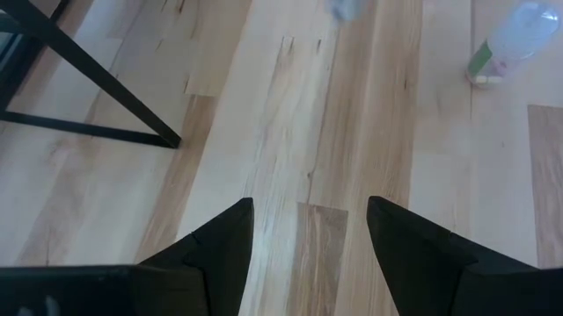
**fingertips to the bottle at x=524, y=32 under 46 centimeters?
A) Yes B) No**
A) Yes

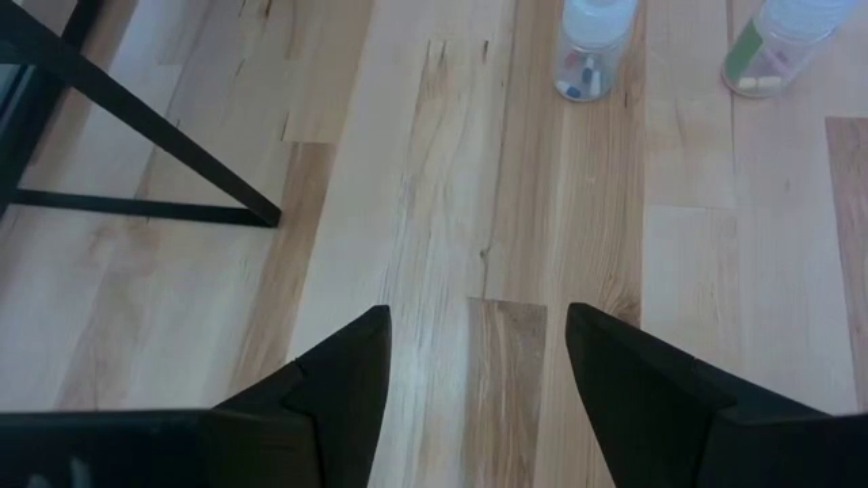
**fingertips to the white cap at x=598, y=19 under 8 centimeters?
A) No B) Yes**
A) No

